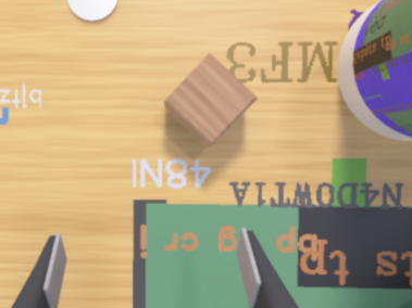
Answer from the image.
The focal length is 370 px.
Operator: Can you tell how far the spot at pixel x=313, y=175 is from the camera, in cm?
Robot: 18.5
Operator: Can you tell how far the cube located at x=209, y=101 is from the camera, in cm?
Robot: 15.3
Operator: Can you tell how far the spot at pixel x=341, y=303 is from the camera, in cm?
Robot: 18.7
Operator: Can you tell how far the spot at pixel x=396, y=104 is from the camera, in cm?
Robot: 15.3
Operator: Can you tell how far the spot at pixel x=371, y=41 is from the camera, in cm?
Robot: 15.7
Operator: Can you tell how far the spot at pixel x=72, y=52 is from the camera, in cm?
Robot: 17.4
